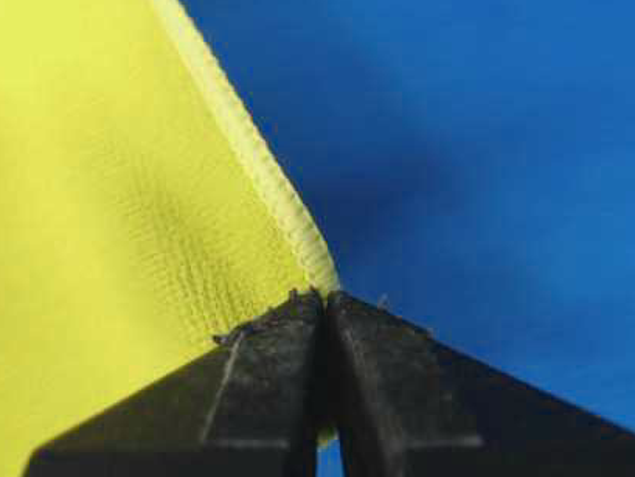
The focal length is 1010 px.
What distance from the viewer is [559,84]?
0.253m

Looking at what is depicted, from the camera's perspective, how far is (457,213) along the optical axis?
0.802ft

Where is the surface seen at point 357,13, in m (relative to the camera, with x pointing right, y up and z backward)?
(0.010, 0.056, -0.254)

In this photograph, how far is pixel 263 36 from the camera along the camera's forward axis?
25.2 cm

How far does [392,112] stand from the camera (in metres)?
0.249

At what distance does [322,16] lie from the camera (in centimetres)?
25.4

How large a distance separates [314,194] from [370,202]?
0.014 meters

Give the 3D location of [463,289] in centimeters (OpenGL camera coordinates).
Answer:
(3.5, -1.2, -24.1)

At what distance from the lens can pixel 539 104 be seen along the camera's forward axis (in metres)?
0.251

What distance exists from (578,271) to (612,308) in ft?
0.039

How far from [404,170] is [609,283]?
2.21 inches

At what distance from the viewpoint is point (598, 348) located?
0.240 metres

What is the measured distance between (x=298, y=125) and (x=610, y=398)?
9.9 centimetres

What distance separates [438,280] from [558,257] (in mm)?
30

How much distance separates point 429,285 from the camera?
0.790 ft

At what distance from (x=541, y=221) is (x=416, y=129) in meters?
0.037

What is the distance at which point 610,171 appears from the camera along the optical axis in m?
0.249

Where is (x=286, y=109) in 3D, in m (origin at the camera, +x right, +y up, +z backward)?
(-0.008, 0.032, -0.249)
